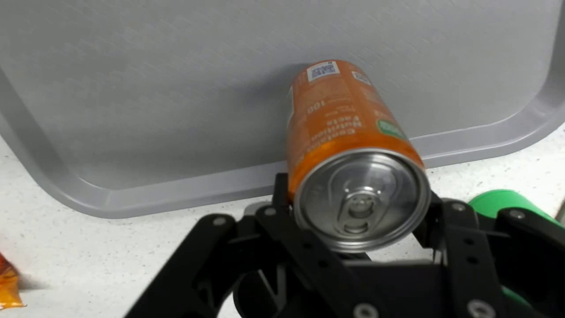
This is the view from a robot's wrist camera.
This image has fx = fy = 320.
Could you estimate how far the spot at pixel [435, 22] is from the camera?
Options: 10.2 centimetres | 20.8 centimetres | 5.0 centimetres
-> 20.8 centimetres
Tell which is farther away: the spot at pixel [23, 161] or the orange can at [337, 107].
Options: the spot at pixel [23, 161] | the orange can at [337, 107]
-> the spot at pixel [23, 161]
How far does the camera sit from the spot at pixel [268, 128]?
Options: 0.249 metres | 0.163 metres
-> 0.249 metres
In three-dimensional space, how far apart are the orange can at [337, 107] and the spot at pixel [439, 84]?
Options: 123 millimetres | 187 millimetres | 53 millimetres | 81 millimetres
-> 123 millimetres
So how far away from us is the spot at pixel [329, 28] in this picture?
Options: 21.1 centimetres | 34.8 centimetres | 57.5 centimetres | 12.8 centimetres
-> 21.1 centimetres
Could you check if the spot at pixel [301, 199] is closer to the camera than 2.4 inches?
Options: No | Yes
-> No
